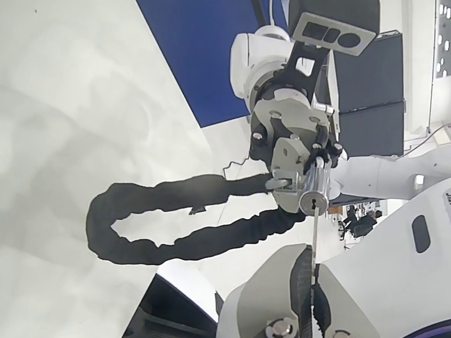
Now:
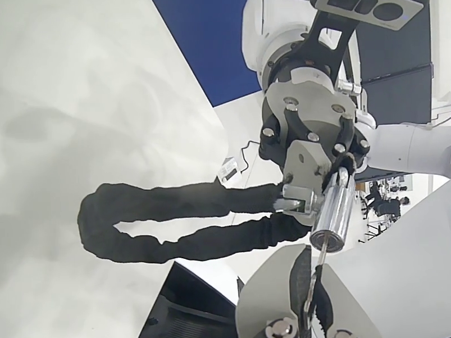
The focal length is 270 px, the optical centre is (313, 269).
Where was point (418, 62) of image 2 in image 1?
[392, 97]
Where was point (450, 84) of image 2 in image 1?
[422, 119]
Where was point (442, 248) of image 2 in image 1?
[403, 256]
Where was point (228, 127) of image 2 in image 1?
[213, 147]
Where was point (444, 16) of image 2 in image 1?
[417, 57]
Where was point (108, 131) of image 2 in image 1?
[106, 144]
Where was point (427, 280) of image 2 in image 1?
[390, 284]
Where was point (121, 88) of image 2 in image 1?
[119, 106]
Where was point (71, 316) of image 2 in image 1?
[61, 310]
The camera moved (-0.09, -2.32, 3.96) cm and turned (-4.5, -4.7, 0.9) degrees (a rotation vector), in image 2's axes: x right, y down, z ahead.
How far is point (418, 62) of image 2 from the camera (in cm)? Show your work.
In image 1: (392, 97)
Lens distortion: too large to triangulate
Estimated depth ≈ 307.9 cm
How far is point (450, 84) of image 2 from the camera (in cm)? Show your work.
In image 1: (422, 119)
Lens distortion: too large to triangulate
Estimated depth ≈ 540.2 cm
